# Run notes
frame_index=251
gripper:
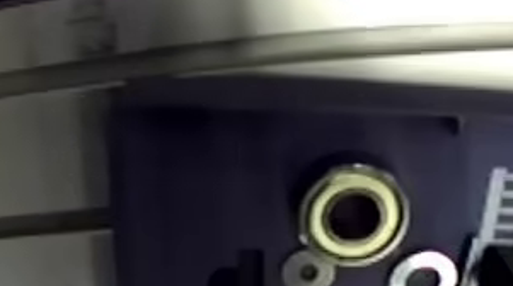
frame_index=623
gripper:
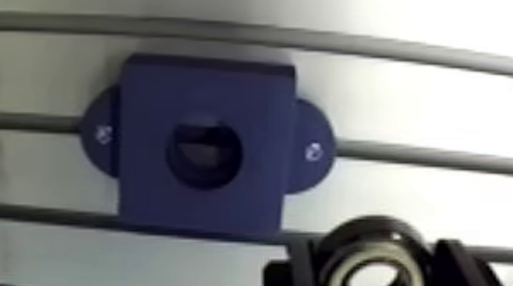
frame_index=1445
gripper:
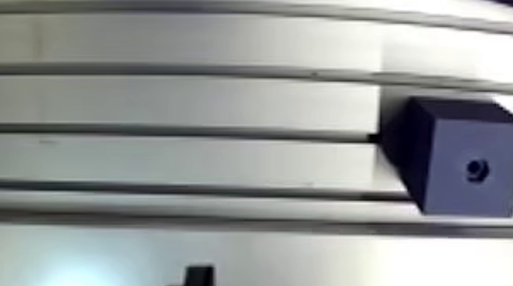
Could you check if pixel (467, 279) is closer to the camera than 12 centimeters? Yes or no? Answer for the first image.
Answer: no
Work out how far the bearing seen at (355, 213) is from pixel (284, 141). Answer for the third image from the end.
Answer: 3.1 centimeters
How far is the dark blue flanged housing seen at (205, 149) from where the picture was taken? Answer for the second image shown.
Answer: 29.6 centimeters
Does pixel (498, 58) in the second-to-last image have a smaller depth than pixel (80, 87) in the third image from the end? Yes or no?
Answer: no
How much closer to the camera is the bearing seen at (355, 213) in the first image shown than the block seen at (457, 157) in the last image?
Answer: 25.6 centimeters
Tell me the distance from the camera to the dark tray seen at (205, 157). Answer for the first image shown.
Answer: 20.2 centimeters
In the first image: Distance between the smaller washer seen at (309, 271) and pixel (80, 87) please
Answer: 9.5 centimeters
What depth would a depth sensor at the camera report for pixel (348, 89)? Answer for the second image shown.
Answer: 30.0 centimeters
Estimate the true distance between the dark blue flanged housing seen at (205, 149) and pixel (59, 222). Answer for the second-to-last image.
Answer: 9.4 centimeters
